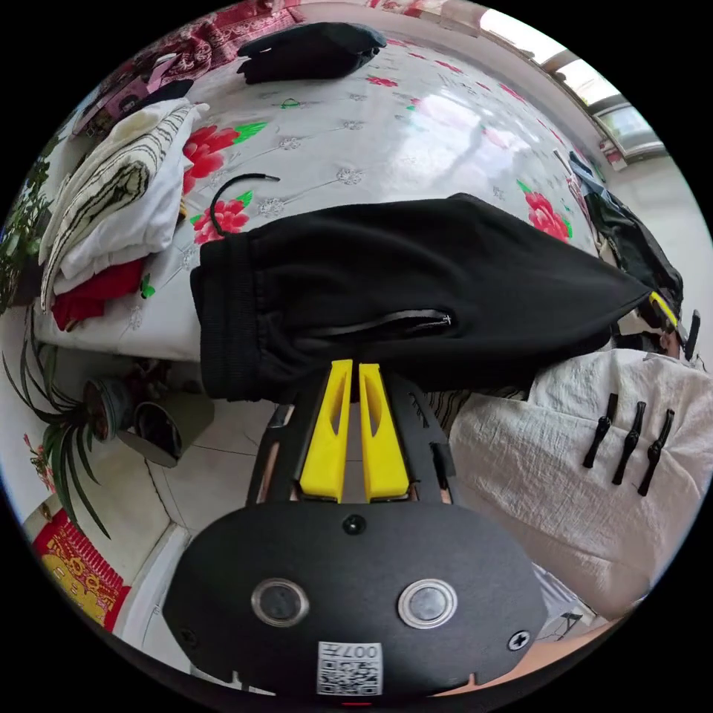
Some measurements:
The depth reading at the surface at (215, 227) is 196 mm.
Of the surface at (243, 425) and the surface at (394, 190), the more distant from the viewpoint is the surface at (243, 425).
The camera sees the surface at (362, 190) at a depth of 226 mm.
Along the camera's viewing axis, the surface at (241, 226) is 203 mm out.
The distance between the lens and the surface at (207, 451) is 998 mm.
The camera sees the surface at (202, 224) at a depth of 192 mm.
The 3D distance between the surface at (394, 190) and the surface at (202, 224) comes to 266 mm.
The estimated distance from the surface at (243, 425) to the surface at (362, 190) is 1183 mm.
